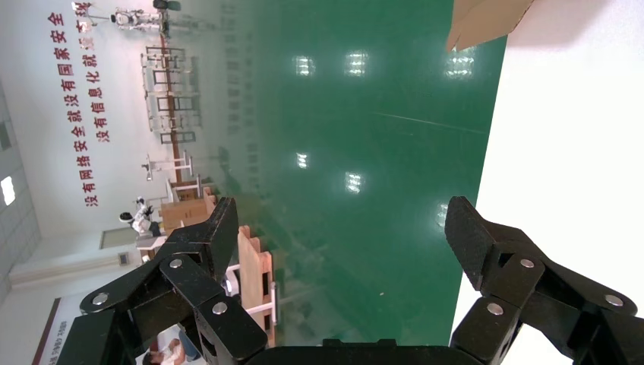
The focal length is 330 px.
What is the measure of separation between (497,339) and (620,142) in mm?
240

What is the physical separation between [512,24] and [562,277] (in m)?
0.259

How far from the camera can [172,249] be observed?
118mm

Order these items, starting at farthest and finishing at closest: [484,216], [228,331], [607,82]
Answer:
1. [484,216]
2. [607,82]
3. [228,331]

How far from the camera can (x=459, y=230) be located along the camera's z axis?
143mm

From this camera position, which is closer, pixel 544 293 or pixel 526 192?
pixel 544 293

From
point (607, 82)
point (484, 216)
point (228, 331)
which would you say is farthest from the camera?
point (484, 216)

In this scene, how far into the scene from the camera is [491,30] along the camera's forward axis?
29.9 centimetres

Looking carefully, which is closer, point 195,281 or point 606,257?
point 195,281

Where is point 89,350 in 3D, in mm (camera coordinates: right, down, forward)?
(-53, 38, 75)

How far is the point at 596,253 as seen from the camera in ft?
0.838

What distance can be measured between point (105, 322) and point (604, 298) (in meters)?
0.134

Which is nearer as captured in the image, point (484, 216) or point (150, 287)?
point (150, 287)

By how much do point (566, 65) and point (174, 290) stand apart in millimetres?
303

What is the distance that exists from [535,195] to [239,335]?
0.294 m

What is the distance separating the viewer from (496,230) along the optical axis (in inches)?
4.89

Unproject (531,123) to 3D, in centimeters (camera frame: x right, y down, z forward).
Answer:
(17.7, -5.4, 27.9)

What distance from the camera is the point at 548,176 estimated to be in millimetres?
275

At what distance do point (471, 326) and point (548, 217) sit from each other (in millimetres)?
256

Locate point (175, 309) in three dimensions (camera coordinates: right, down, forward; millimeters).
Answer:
(-47, 40, 106)

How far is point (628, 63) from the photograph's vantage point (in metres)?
0.221

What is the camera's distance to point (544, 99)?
26.8 cm

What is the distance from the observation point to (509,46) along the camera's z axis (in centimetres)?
28.5
